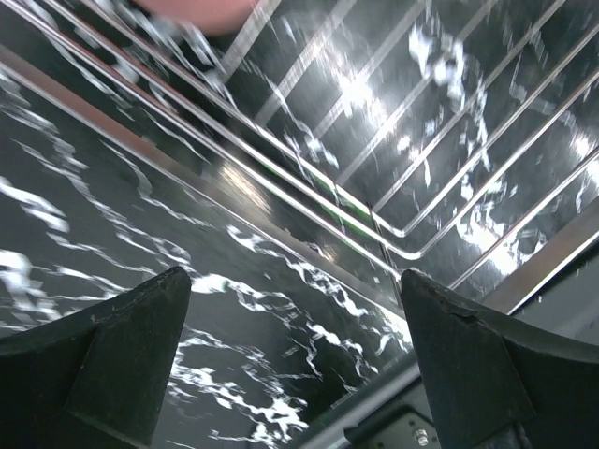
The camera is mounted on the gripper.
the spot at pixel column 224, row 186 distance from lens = 24 centimeters
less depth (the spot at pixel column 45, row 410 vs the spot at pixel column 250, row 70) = the spot at pixel column 45, row 410
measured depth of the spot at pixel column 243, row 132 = 23 centimeters
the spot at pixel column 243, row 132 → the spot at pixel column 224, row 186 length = 4 centimeters
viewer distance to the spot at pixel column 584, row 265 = 30 centimeters
